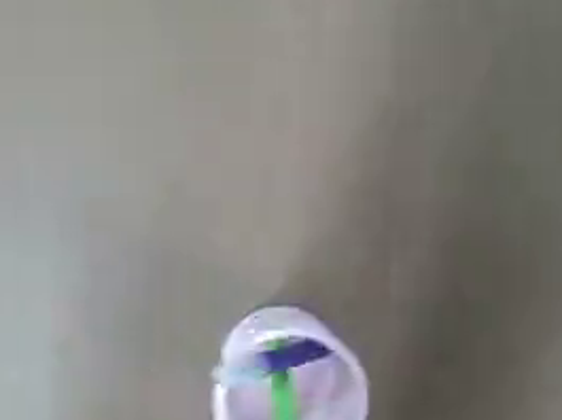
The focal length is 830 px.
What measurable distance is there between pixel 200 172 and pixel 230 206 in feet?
0.100

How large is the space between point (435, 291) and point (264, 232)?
0.130 meters

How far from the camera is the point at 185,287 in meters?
0.574

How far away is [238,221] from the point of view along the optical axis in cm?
57.4

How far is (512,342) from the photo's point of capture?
0.594 metres

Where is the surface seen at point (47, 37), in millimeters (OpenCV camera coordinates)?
(-153, -112, 558)

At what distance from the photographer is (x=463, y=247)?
0.587 metres

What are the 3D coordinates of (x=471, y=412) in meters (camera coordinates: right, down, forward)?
(0.141, 0.150, 0.595)

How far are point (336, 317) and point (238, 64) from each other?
0.186 meters

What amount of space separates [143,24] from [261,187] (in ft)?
0.435

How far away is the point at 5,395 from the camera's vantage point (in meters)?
0.569

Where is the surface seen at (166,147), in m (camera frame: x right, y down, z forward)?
(-0.077, -0.041, 0.568)

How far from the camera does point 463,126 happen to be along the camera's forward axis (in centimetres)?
58.1

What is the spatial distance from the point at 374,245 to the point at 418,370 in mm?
98

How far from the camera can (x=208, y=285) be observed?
0.576 m

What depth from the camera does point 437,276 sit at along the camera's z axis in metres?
0.587

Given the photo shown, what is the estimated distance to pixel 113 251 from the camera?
22.42 inches
